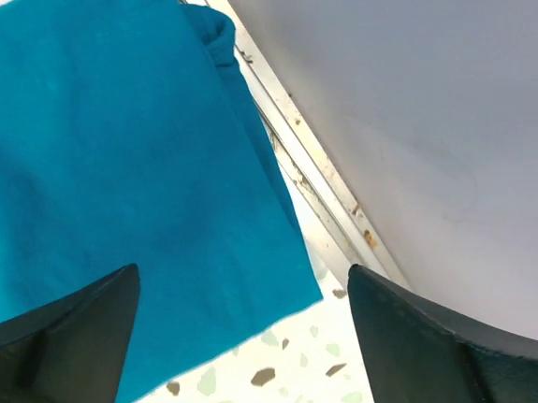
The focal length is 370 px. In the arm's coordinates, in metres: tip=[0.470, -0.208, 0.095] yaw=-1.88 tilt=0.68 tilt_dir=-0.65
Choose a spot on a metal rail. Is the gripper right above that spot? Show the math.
Metal rail: pixel (313, 182)
Where the gripper would land: (214, 234)
Offset right in the image ~ 0.069 m
Offset up in the image ~ 0.025 m
Image right, in the arm's axes = (cos(yaw), sin(yaw)) = (cos(-1.88), sin(-1.88)) = (-0.304, -0.953)
Image up, in the arm's axes = (-sin(yaw), cos(yaw)) = (0.953, -0.304)
Move = offset right * image right + offset up * image up = 0.069 * (-0.304, -0.953) + 0.025 * (0.953, -0.304) = (0.003, -0.073) m
Goal = tip + move = (0.470, -0.208) + (0.003, -0.073) = (0.473, -0.281) m
Distance to move = sqrt(0.003**2 + (-0.073)**2) = 0.073 m
Lined up (within 0.02 m)? 0.073 >= 0.02, so no
